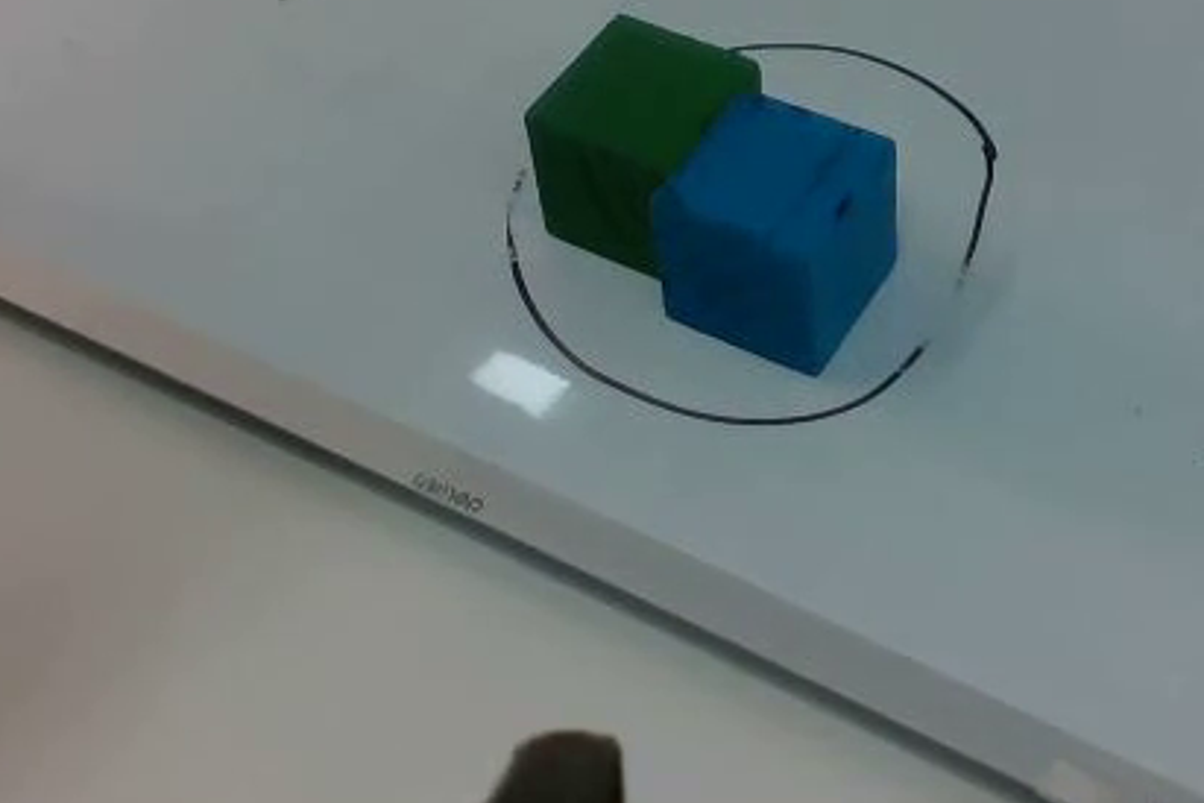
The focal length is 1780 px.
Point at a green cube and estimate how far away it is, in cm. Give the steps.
Position in the image: (625, 115)
Edge pixels: (566, 241), (677, 35)
Size in pixels = sqrt((677 - 566)^2 + (241 - 35)^2) = 234 px
Real size: about 6.8 cm
Distance from the camera = focal length * real size / size in pixels = 1780 * 6.8 / 234 = 51.7 cm
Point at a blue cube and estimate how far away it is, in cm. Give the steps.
Position in the image: (774, 224)
Edge pixels: (730, 340), (820, 115)
Size in pixels = sqrt((820 - 730)^2 + (340 - 115)^2) = 242 px
Real size: about 6.7 cm
Distance from the camera = focal length * real size / size in pixels = 1780 * 6.7 / 242 = 49.3 cm
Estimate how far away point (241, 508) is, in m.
0.486
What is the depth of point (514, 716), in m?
0.437
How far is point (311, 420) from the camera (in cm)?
50.1
